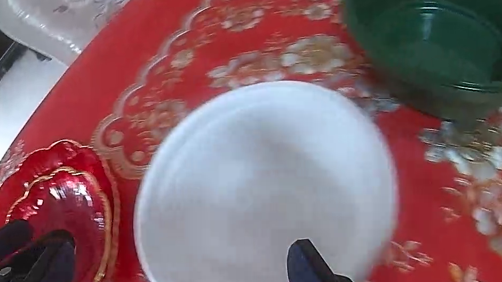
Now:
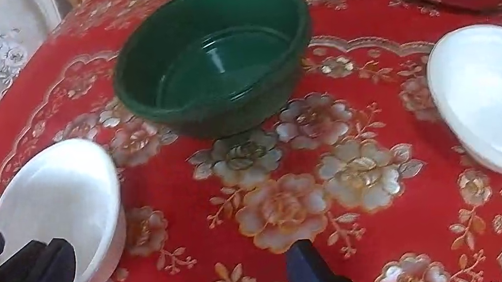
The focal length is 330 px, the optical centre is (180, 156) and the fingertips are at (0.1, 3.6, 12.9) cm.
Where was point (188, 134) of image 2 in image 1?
[410, 105]
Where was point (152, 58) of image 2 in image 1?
[364, 1]
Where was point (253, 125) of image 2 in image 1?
[477, 115]
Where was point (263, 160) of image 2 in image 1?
[491, 156]
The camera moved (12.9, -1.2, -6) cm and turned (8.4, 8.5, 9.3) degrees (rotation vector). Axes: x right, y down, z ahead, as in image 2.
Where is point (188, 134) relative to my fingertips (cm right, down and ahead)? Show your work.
Match in image 1: (410, 105)
Lens distortion: too large to triangulate
Depth ≈ 26.7 cm
Right of the camera = (x - centre x) · depth / focal length = (188 - 180) · 26.7 / 330 = 0.6 cm
Down from the camera = (y - centre y) · depth / focal length = (134 - 156) · 26.7 / 330 = -1.8 cm
Offset = (right, down, depth) - fingertips = (0.6, -1.8, 26.7) - (0.1, 3.6, 12.9) = (0.5, -5.4, 13.8) cm
Between the fingers? no
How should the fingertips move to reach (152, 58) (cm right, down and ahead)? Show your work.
Match in image 1: (364, 1)
Lens distortion: too large to triangulate
Depth ≈ 31.7 cm
Right of the camera ≈ -2.8 cm
Down from the camera ≈ -9.7 cm
Offset = (right, down, depth) - fingertips = (-2.8, -9.7, 31.7) - (0.1, 3.6, 12.9) = (-2.9, -13.3, 18.8) cm
Between the fingers? no
